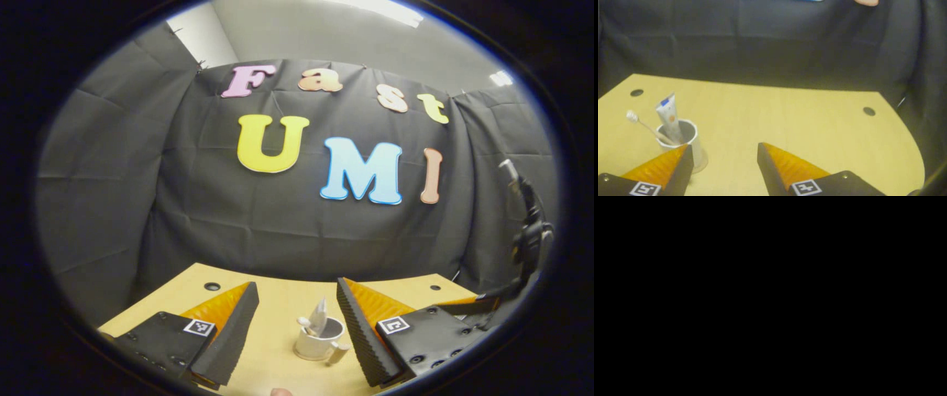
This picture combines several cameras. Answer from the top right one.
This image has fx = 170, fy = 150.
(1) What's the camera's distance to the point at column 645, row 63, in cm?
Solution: Around 70.9 cm
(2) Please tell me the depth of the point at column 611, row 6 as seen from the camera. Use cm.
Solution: Around 47.0 cm
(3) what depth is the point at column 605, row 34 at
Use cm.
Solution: Around 52.9 cm
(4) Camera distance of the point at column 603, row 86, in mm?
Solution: Around 635 mm
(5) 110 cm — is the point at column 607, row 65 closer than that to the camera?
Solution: Yep
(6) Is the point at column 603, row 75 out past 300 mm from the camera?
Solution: Yep
